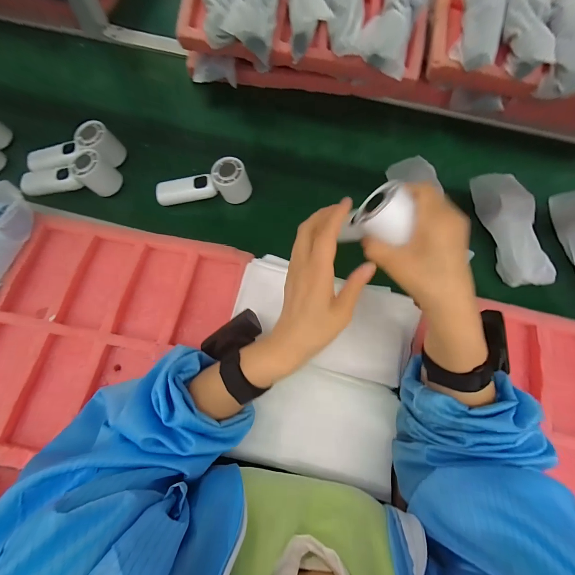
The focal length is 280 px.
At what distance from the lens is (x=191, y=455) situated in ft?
0.875

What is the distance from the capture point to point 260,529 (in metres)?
0.224

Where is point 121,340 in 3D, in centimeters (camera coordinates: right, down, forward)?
(-23.4, 7.5, 39.9)

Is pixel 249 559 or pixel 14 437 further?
pixel 14 437

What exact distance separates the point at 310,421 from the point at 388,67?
1.853 feet

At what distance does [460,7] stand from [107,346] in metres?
0.805

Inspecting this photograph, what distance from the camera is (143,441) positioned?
255 mm

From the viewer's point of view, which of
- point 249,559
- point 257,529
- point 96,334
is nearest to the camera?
point 249,559

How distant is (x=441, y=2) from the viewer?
513 millimetres

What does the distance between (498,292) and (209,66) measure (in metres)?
0.675

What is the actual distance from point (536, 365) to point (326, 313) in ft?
1.169

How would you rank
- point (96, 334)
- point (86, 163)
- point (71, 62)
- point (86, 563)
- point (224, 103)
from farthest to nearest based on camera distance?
point (71, 62) → point (224, 103) → point (86, 163) → point (96, 334) → point (86, 563)

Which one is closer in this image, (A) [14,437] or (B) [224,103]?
(A) [14,437]

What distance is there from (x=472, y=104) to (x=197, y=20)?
1.688 feet

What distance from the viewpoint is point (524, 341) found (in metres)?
0.417

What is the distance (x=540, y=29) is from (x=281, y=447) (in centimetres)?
73.1

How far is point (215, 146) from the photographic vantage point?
23.80 inches

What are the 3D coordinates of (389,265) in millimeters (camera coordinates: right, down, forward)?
(97, -21, 270)

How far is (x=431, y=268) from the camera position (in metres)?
0.244

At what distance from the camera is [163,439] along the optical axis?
0.263 m

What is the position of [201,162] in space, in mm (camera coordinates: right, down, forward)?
(-183, -266, 604)

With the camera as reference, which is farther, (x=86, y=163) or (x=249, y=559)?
(x=86, y=163)

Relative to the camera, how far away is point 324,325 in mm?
263
